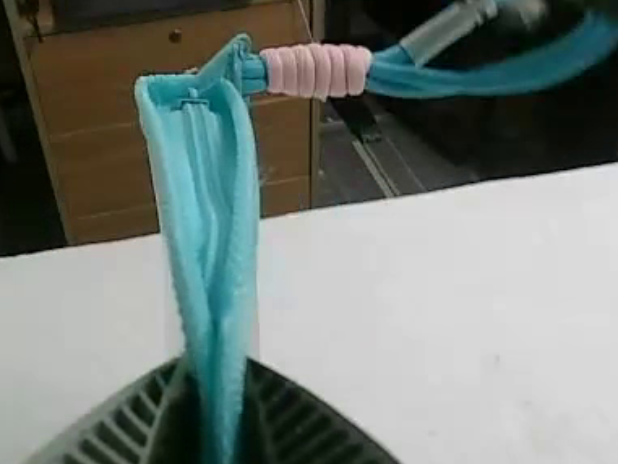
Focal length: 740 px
Q1. From where this photo was taken, how far away is the spot at (605, 279) in cm?
A1. About 52.3 centimeters.

Q2. distance camera the white table at (506, 349)
(Unit: cm)
A2. Estimated at 46.9 centimeters.

Q3. Let me know the depth of the spot at (513, 274). (Unit: cm)
A3. The depth is 51.3 centimeters.

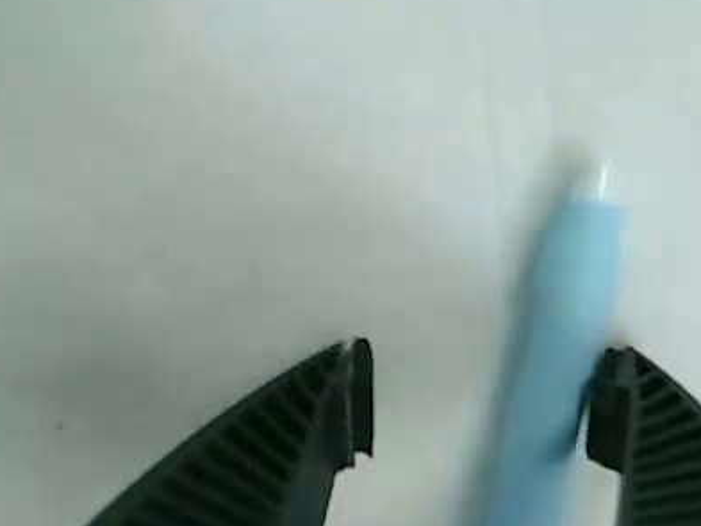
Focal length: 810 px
Q4. From where this photo was taken, how far away is the light blue pen at (546, 368) in cm?
A4. About 12.5 centimeters.

Q5. distance camera the spot at (330, 418)
(Unit: cm)
A5. Estimated at 11.6 centimeters.

Q6. Let me know the depth of the spot at (318, 29). (Unit: cm)
A6. The depth is 11.6 centimeters.

